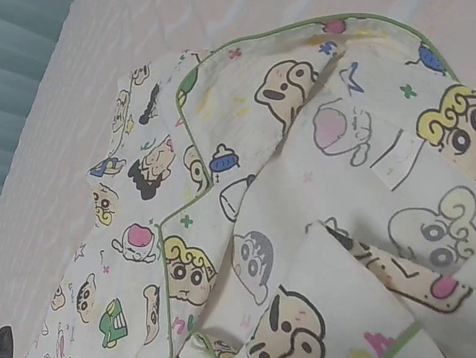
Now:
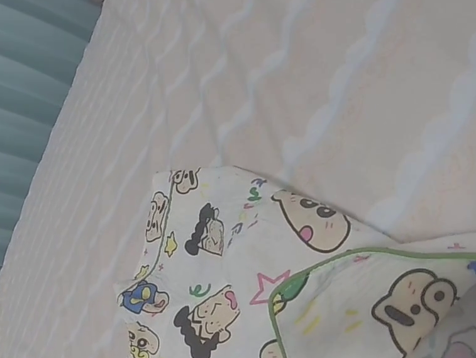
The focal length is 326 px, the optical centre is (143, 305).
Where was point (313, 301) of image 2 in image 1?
[207, 93]
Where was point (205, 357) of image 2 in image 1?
[152, 195]
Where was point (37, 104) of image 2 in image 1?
[25, 61]
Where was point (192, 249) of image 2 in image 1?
[144, 120]
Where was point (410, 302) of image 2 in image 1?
[279, 83]
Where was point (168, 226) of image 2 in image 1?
[128, 113]
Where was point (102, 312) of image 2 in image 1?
[77, 202]
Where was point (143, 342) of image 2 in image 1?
[106, 203]
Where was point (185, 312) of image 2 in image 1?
[136, 164]
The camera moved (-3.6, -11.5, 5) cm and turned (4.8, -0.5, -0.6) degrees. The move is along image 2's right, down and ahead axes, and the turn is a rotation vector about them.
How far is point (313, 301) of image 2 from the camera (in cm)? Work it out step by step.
Same point in image 1: (207, 93)
Lens distortion: too large to triangulate
Depth by eye ≈ 14.2 cm
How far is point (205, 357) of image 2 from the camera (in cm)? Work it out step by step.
Same point in image 1: (152, 195)
Lens distortion: small
Without the rotation = (152, 195) rotated by (-4.8, 0.5, 0.6) degrees = (156, 225)
Parallax in y = 225 − 357 = -132 px
Pixels from centre = 225 − 305 = -80 px
Depth = (focal length × move down − pixels from centre × move ahead) / parallax = (326 × (-11.5) − (-80) × 5) / (-132) = (-3749 − (-400)) / (-132) = -3349 / (-132) = 25.4 cm
